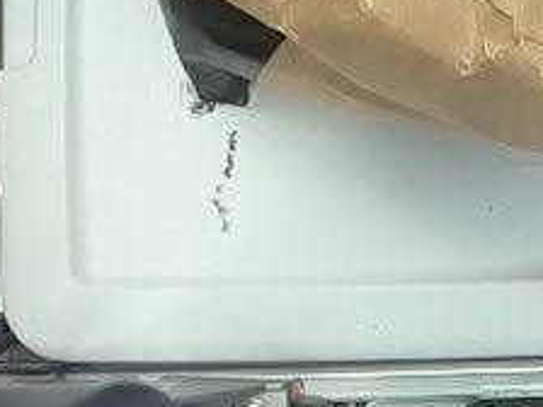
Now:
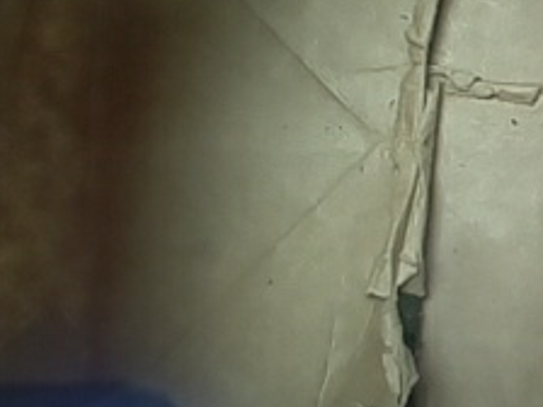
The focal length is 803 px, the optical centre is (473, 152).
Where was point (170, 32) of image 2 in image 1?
out of view
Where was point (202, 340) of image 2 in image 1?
out of view
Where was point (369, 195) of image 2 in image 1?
out of view
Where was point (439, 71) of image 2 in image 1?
out of view
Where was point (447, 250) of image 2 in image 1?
out of view
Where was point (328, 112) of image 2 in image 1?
out of view
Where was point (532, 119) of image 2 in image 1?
out of view
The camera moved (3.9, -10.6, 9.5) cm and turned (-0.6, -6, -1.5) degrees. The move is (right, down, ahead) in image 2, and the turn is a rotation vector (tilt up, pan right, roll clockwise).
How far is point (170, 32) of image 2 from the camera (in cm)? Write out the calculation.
In image 1: out of view, so can't triangulate
Depth ≈ 20.2 cm
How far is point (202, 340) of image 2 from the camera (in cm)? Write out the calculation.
In image 1: out of view, so can't triangulate
Depth ≈ 19.6 cm
